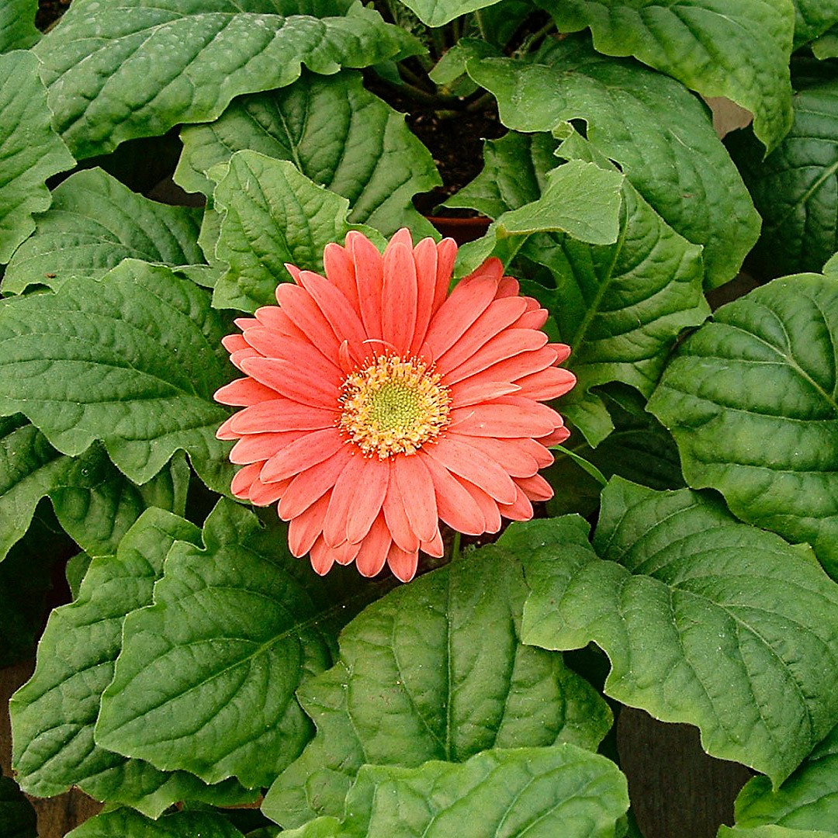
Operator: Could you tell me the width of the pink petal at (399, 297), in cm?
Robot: Around 0.9 centimeters.
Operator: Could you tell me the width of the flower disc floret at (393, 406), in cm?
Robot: Around 3.0 centimeters.
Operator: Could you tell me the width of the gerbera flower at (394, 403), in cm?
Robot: Around 9.0 centimeters.
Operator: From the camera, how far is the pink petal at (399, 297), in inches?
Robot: Around 16.4 inches.
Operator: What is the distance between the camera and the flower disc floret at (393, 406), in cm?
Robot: Around 42.5 centimeters.
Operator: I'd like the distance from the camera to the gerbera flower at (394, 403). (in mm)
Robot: Around 425 millimeters.
